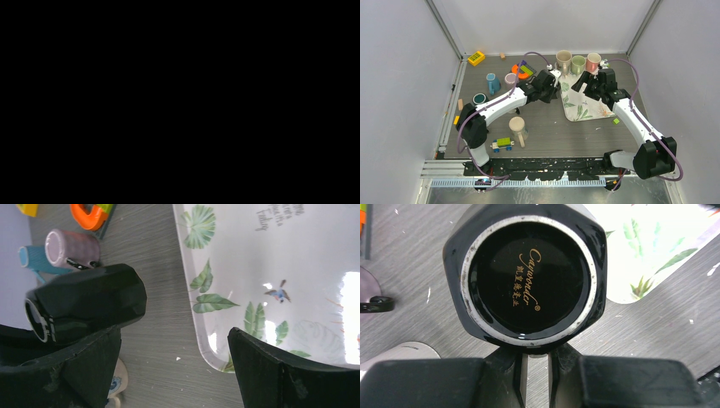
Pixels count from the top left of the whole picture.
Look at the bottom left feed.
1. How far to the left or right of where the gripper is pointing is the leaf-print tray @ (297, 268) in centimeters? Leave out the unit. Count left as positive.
-15.6
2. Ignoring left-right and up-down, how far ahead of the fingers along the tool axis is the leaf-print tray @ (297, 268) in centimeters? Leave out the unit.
10.6
